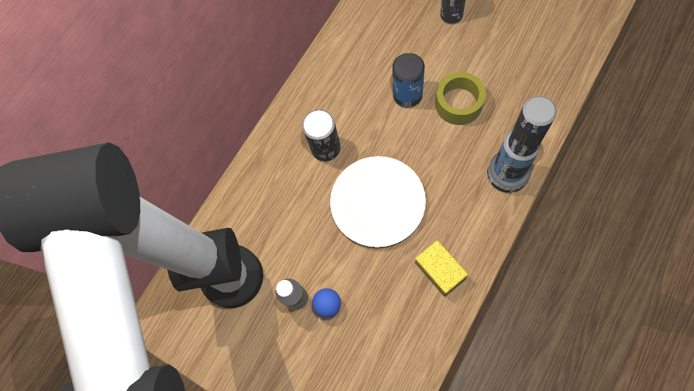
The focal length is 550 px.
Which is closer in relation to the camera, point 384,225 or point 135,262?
point 384,225

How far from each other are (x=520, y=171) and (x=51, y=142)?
38.02 inches

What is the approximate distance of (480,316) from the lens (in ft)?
6.134

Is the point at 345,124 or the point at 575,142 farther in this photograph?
the point at 575,142

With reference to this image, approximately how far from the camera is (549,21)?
1259 millimetres

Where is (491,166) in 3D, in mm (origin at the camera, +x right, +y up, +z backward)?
(296, 60, -1122)

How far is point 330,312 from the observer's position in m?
1.046

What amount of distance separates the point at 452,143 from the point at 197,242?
1.982 ft

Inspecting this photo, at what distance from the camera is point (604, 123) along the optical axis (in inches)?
80.78

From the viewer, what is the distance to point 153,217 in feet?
2.228

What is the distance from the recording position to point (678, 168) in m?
1.970

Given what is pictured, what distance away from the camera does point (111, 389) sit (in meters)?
0.536

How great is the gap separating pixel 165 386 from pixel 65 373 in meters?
1.650

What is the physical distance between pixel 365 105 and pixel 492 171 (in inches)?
12.58

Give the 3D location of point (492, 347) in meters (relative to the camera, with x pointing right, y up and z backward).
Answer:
(0.486, -0.510, -1.833)

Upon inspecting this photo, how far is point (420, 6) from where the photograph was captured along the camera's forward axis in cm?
130.5

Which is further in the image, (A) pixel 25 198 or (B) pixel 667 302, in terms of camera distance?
(B) pixel 667 302
